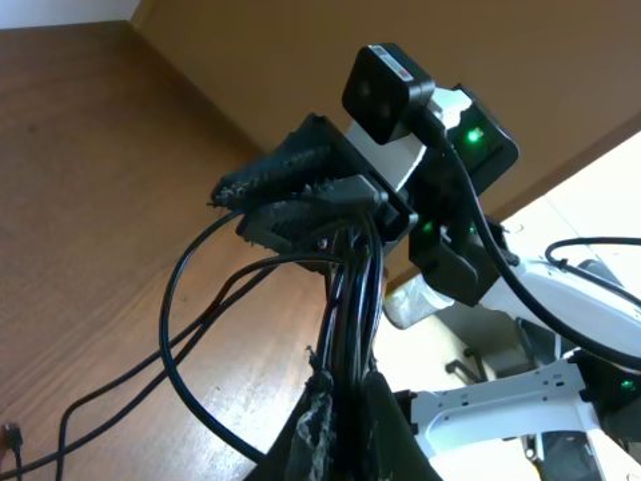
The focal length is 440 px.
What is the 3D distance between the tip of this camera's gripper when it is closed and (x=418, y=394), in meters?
0.47

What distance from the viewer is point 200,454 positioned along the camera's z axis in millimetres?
501

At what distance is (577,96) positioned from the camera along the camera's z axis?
75.3 cm

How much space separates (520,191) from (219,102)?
0.68 metres

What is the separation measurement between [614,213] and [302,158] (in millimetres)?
2247

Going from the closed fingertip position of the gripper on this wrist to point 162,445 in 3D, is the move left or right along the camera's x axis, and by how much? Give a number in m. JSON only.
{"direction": "left", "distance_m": 0.176}

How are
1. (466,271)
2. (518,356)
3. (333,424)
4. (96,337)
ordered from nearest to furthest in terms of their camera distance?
(333,424), (466,271), (96,337), (518,356)

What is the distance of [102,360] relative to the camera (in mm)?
492

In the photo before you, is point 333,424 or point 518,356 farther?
point 518,356

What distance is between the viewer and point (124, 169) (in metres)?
0.68

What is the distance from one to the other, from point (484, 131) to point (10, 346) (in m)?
0.47

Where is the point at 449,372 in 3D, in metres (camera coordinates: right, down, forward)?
(0.708, 0.721, 2.323)

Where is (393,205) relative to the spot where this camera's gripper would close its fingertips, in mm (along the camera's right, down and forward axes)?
(38, -56, 169)

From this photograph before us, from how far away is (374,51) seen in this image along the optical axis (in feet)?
0.75

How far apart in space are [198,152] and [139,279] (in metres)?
0.33

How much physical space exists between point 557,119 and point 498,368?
2.22 meters

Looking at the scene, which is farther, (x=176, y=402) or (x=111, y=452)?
(x=176, y=402)

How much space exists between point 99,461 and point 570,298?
0.47 meters

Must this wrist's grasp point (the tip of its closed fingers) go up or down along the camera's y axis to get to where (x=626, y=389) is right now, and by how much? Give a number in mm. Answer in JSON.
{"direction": "down", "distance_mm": 108}

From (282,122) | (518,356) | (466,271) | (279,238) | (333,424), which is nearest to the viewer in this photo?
(333,424)

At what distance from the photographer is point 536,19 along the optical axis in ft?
2.40

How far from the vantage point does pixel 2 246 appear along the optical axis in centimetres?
49.5

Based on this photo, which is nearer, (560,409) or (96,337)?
(560,409)

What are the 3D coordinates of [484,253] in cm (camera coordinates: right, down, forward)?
(13.1, 1.0, 33.6)

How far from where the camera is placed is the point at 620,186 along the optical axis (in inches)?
75.58

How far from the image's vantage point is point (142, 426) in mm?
477

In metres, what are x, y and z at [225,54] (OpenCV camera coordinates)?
(-0.200, -0.394, 0.934)
